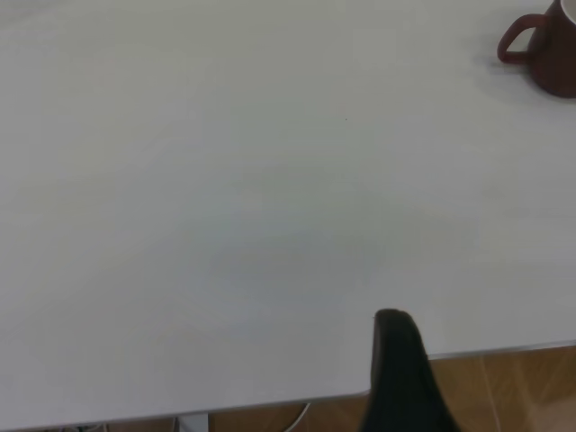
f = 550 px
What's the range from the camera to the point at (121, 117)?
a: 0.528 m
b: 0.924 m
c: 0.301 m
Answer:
a
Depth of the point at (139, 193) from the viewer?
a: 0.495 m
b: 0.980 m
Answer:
a
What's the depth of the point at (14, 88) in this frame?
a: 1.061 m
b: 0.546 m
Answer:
b
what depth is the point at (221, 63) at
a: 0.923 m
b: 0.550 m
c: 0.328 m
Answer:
b
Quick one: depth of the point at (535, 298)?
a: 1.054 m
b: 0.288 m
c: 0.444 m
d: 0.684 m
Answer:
c
